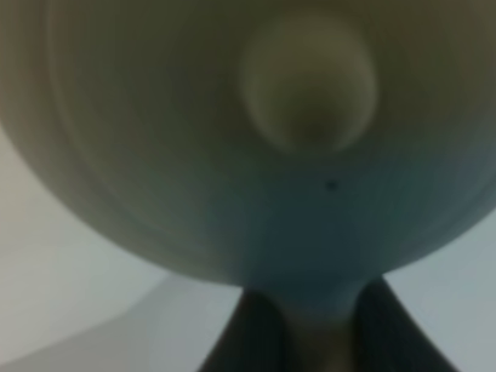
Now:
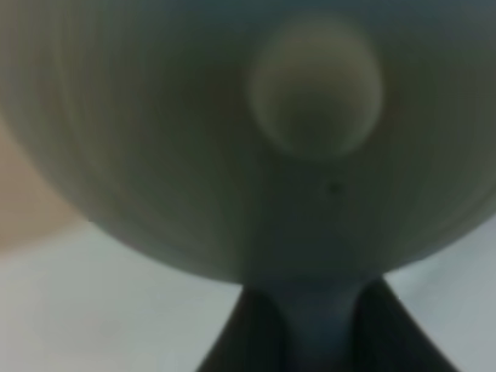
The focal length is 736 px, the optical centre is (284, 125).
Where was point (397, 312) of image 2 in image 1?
on the gripper
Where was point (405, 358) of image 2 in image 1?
on the gripper
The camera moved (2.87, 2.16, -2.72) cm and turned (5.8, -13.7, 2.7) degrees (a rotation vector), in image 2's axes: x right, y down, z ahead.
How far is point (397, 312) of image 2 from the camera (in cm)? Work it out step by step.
Match in image 1: it moves with the camera, so can't triangulate
Estimated depth: about 10.2 cm
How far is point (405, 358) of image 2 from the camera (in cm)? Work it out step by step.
Match in image 1: it moves with the camera, so can't triangulate
Estimated depth: about 9.0 cm
